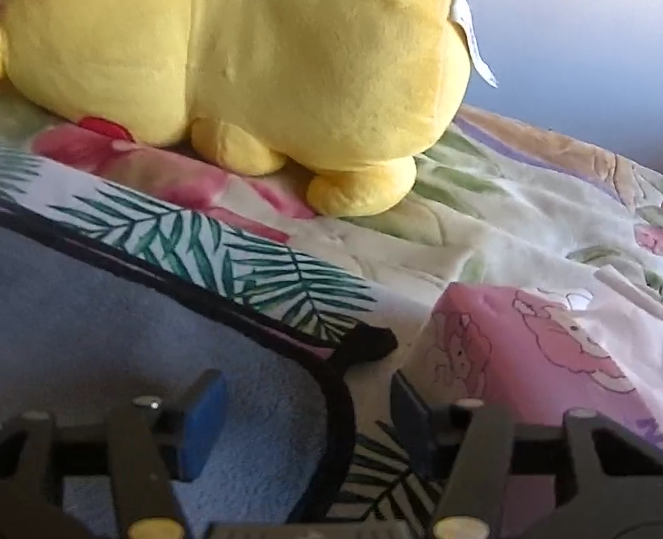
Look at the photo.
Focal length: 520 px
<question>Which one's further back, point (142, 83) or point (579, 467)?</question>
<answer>Point (142, 83).</answer>
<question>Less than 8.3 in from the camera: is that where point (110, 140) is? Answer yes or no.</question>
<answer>No.</answer>
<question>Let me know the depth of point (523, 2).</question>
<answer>Approx. 43.7 in.</answer>
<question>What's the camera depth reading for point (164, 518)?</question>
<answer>Approx. 2.3 in.</answer>
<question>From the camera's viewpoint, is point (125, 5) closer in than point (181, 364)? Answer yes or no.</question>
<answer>No.</answer>
